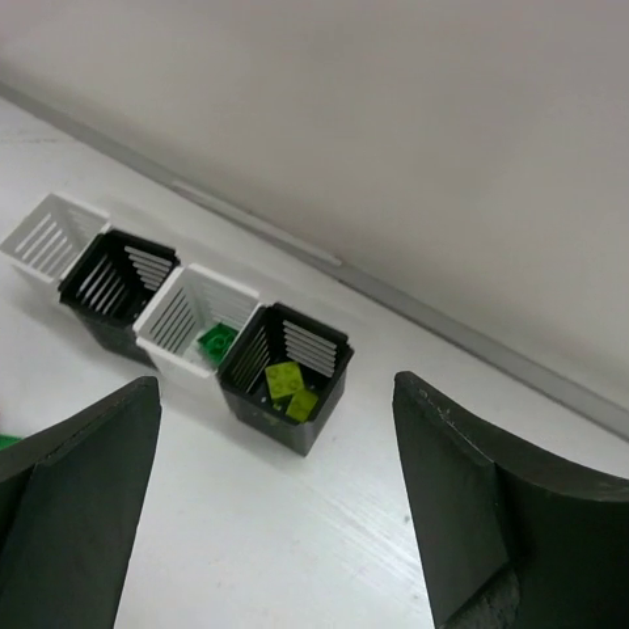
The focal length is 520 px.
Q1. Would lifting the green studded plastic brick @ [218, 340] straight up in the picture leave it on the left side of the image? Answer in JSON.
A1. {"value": "yes"}

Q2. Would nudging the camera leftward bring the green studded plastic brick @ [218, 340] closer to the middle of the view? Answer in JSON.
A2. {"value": "yes"}

